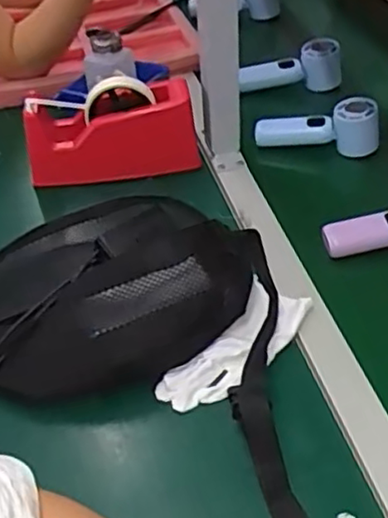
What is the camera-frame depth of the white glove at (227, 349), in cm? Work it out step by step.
Edge pixels: (283, 295), (176, 412)
Actual size across the view ≈ 14.9 cm
Size in pixels = √((283 − 176)² + (412 − 295)²) = 159 px
Focal length ≈ 660 px
Depth = focal length × actual size ÷ size in pixels = 660 × 14.9 ÷ 159 = 61.8 cm
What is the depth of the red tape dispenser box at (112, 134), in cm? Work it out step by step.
Edge pixels: (26, 143), (193, 118)
Actual size across the view ≈ 20.9 cm
Size in pixels = √((193 − 26)² + (143 − 118)²) = 169 px
Depth = focal length × actual size ÷ size in pixels = 660 × 20.9 ÷ 169 = 81.6 cm
